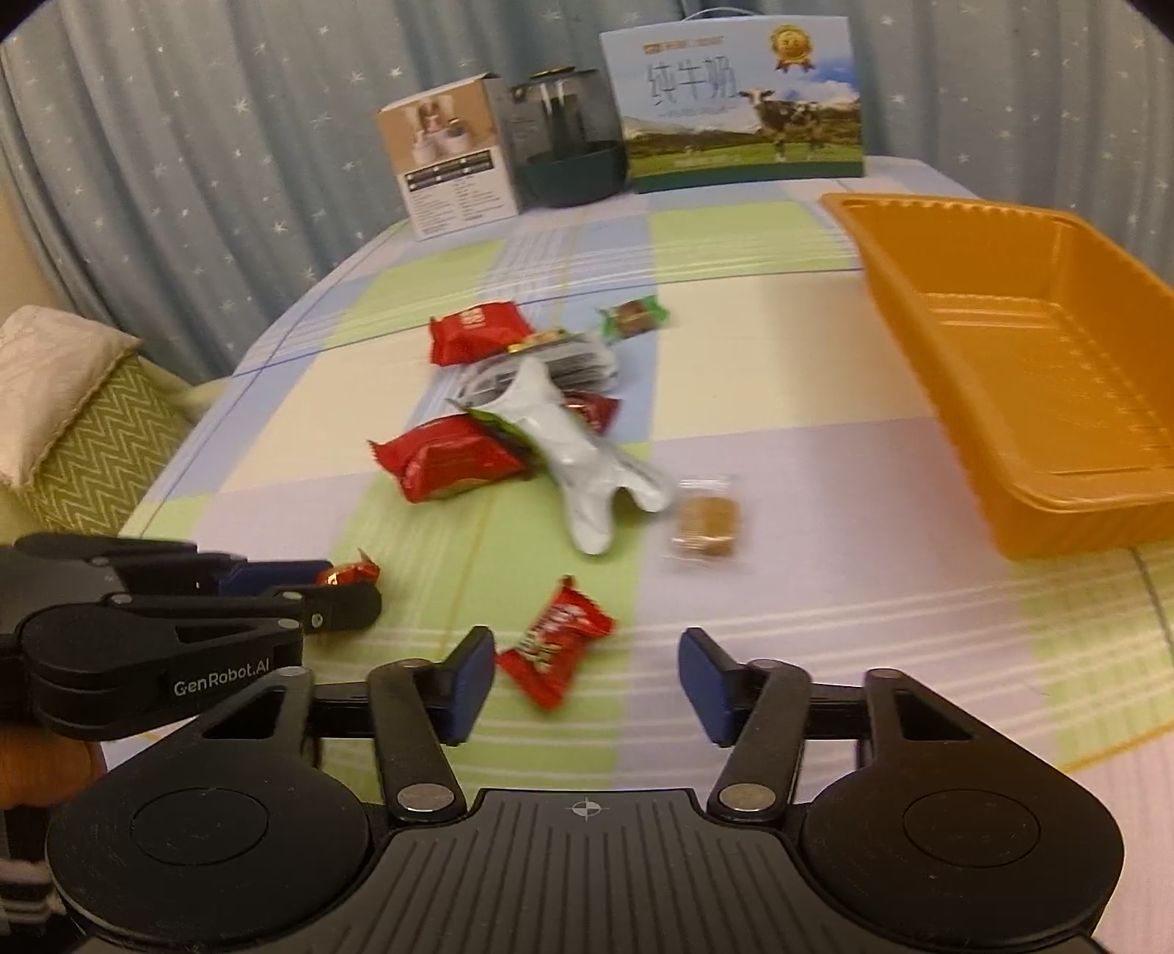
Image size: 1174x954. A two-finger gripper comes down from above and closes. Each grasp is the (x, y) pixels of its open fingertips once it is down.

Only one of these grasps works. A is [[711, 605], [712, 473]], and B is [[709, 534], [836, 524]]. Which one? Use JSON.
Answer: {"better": "A", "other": "finger_hits_object"}

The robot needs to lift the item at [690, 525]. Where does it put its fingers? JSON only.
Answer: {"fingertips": [[636, 573], [770, 492]]}

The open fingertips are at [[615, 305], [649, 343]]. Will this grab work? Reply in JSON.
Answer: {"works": true}

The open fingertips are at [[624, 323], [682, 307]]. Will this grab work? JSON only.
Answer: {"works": false, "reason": "finger_hits_object"}

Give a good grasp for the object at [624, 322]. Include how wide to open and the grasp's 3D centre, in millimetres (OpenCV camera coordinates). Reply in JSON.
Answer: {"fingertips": [[610, 305], [641, 346]], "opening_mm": 65, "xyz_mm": [25, -116, 332]}

